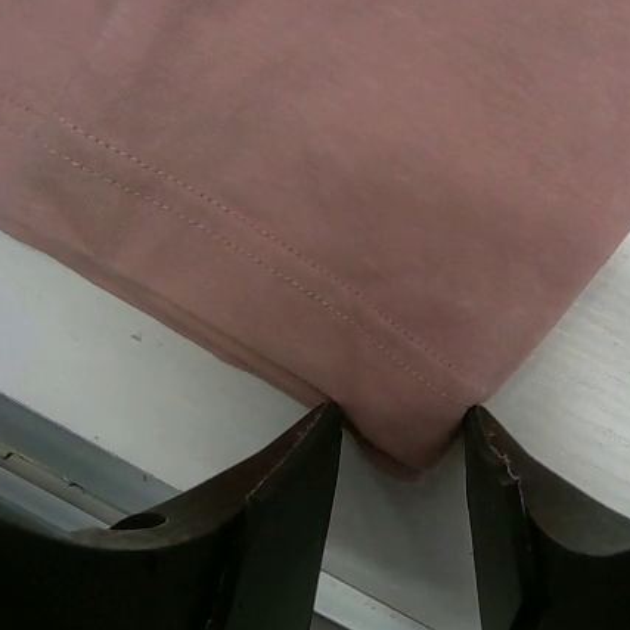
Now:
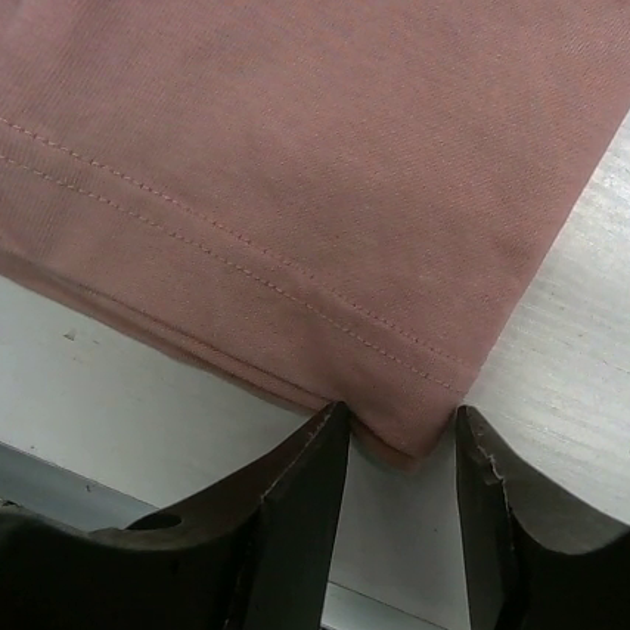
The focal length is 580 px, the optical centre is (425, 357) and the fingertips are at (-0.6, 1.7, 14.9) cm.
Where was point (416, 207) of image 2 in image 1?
[464, 232]
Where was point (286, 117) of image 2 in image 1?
[344, 137]
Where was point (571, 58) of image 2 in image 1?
out of view
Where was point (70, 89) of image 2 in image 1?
[142, 104]
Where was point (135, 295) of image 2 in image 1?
[187, 299]
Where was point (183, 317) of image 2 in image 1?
[230, 323]
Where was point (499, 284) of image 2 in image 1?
[537, 313]
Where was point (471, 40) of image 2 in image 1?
[533, 68]
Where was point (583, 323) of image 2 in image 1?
out of view
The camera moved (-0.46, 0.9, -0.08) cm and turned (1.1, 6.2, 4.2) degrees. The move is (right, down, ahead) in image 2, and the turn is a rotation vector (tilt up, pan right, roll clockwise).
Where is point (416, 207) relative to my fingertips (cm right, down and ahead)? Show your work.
Match in image 1: (464, 232)
Lens distortion: small
With the camera's turn undone = (464, 232) rotated by (-1.1, -6.2, -4.2) degrees = (392, 243)
Disparity in y = 243 - 207 = 36 px
Pixels from centre = 243 - 357 = -114 px
Depth = (focal length · move down - pixels from centre · move ahead) / disparity = (580 · 0.9 - (-114) · (-0.08)) / 36 = (522 - 9.12) / 36 = 512.88 / 36 = 14.2 cm
Right of the camera = (x - centre x) · depth / focal length = (416 - 425) · 14.2 / 580 = -0.2 cm
Down from the camera = (y - centre y) · depth / focal length = (207 - 357) · 14.2 / 580 = -3.7 cm
Offset = (right, down, depth) - fingertips = (-0.2, -3.7, 14.2) - (-0.6, 1.7, 14.9) = (0.4, -5.4, -0.7) cm
Would the fingertips close on that exact spot? no
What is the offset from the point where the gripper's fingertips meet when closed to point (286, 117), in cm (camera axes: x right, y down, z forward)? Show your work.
Match in image 1: (344, 137)
Lens distortion: small
With the camera's turn undone = (344, 137) rotated by (-1.1, -6.2, -4.2) degrees = (264, 154)
Disparity in y = 154 - 117 = 37 px
Pixels from centre = 154 - 357 = -203 px
Depth = (focal length · move down - pixels from centre · move ahead) / disparity = (580 · 0.9 - (-203) · (-0.08)) / 37 = (522 - 16.24) / 37 = 505.76 / 37 = 13.7 cm
Right of the camera = (x - centre x) · depth / focal length = (286 - 425) · 13.7 / 580 = -3.3 cm
Down from the camera = (y - centre y) · depth / focal length = (117 - 357) · 13.7 / 580 = -5.7 cm
Offset = (right, down, depth) - fingertips = (-3.3, -5.7, 13.7) - (-0.6, 1.7, 14.9) = (-2.7, -7.4, -1.2) cm
Would the fingertips close on that exact spot? no
